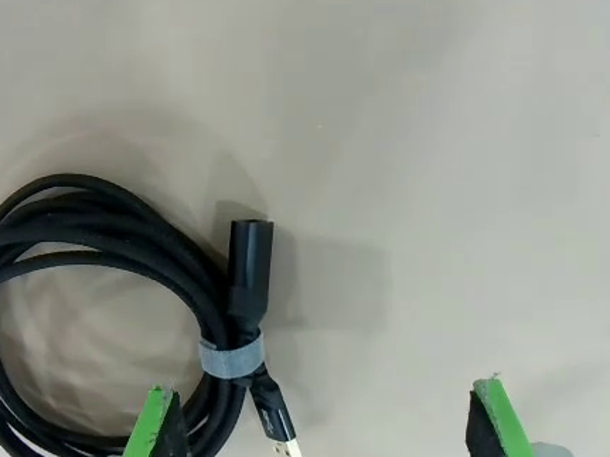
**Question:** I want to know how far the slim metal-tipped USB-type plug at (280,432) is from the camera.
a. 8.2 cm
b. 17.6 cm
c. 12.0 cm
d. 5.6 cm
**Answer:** b

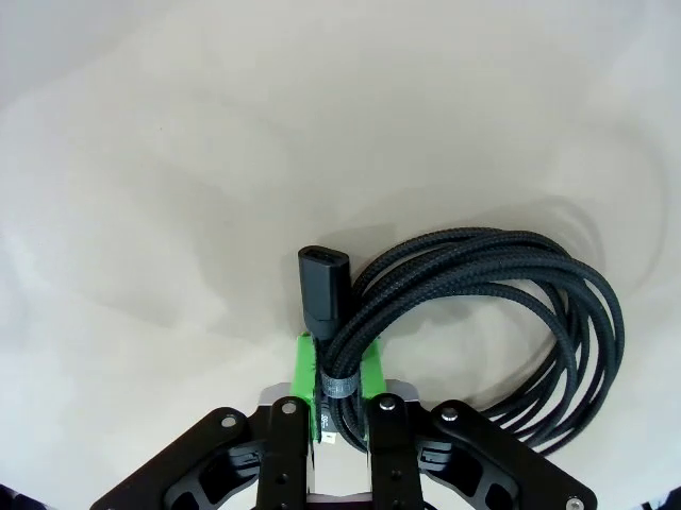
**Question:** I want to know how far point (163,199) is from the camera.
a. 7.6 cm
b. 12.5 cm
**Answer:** b

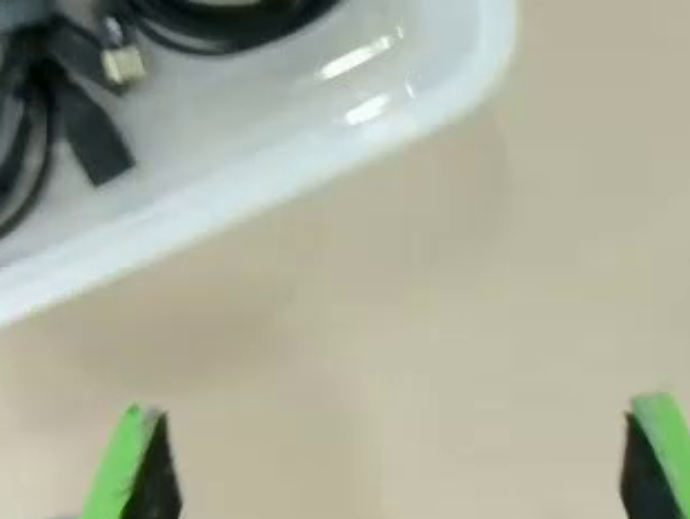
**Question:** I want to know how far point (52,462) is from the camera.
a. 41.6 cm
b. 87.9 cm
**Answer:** a

